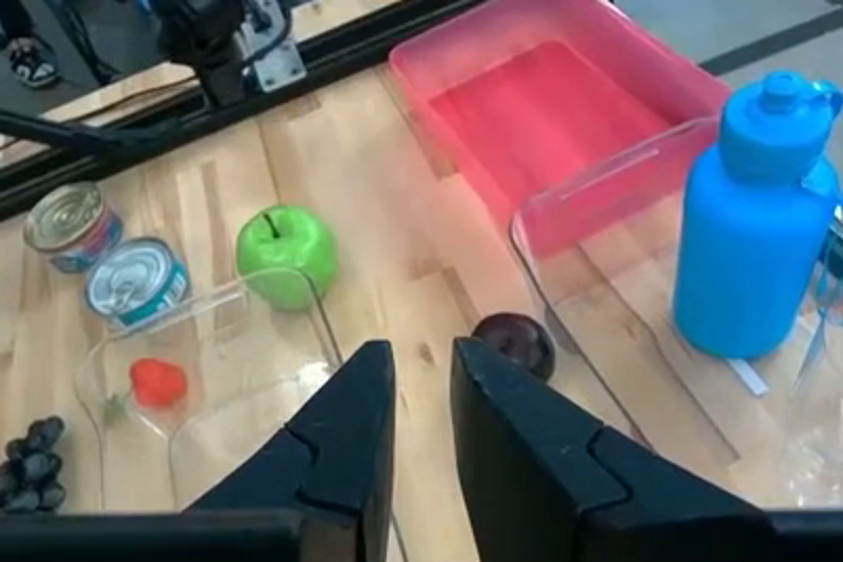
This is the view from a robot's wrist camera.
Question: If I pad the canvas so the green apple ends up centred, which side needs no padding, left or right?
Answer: right

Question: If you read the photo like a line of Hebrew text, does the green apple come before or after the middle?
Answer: after

